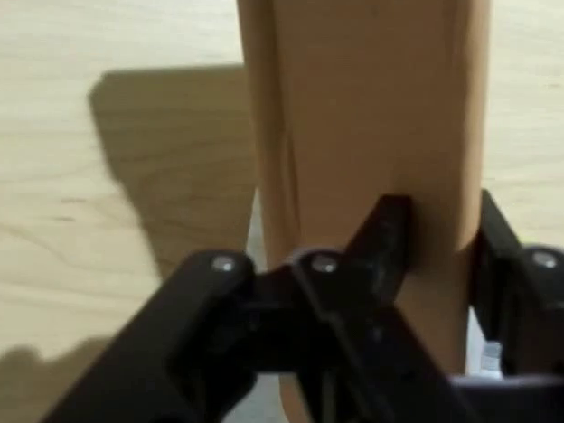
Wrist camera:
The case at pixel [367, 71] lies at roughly 5.9 inches from the camera.
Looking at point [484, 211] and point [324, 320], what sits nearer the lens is point [324, 320].
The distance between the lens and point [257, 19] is 6.2 inches.
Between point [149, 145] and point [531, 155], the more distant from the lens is point [531, 155].
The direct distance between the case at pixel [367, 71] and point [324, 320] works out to 2.6 inches.
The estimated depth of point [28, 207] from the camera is 9.8 inches.
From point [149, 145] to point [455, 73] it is 5.9 inches.
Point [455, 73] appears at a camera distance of 5.4 inches.
